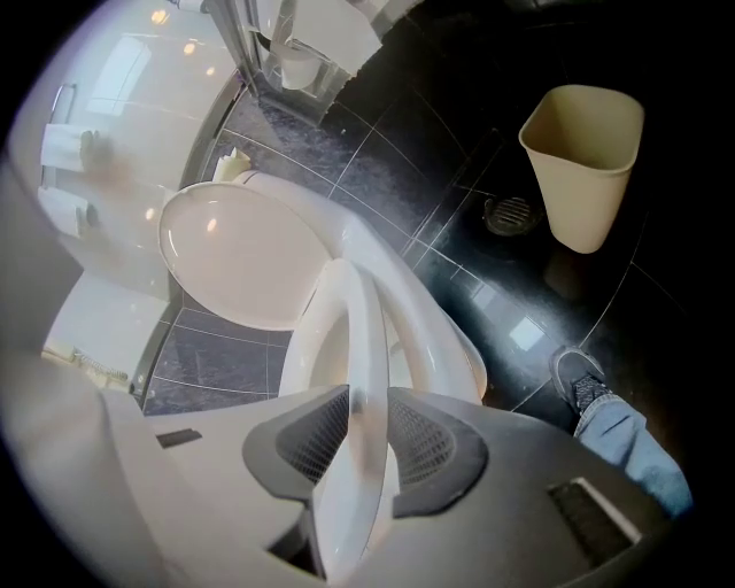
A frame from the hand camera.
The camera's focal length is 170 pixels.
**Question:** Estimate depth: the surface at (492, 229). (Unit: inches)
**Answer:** About 19.4 in.

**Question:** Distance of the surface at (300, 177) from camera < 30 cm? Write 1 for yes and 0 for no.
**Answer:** 0

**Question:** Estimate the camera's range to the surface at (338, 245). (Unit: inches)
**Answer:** It's 15.4 in away.

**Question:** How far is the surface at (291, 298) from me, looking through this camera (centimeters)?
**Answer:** It's roughly 42.2 cm from the lens.

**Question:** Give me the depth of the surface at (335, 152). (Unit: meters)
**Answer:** That's 0.449 m.

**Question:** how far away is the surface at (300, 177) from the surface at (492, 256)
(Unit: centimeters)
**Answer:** About 66.6 cm, straight-line.

